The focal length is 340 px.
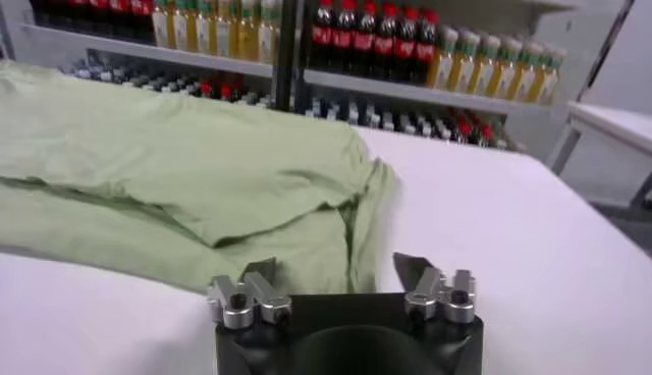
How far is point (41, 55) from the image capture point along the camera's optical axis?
1.275 metres

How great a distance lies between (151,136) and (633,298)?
48.8cm

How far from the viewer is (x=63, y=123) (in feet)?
1.262

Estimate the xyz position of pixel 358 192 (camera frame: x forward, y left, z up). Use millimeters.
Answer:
(326, -27, 0)

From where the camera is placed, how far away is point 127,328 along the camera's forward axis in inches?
7.23

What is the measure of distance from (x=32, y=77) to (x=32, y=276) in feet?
1.428

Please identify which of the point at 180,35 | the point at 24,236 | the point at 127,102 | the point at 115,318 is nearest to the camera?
the point at 115,318

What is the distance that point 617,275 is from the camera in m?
0.290

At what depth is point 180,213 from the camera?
0.266 m

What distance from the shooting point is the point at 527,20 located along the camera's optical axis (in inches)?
53.51

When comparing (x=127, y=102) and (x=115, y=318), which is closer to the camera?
(x=115, y=318)

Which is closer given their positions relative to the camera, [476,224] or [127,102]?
[476,224]

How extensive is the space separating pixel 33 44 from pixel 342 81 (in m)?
1.132

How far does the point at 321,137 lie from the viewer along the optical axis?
1.493 ft

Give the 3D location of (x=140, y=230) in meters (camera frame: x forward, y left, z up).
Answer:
(0.250, 0.142, -0.029)

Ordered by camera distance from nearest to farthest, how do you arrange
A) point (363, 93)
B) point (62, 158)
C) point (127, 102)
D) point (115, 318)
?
point (115, 318)
point (62, 158)
point (127, 102)
point (363, 93)

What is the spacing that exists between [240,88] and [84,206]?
1.163m

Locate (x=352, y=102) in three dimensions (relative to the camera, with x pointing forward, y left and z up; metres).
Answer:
(1.382, -0.094, 0.365)

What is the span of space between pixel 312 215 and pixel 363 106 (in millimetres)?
1148

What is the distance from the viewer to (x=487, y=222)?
334 mm

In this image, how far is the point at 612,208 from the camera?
6.694 ft

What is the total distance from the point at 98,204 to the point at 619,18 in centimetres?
134.1

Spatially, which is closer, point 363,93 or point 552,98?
point 552,98
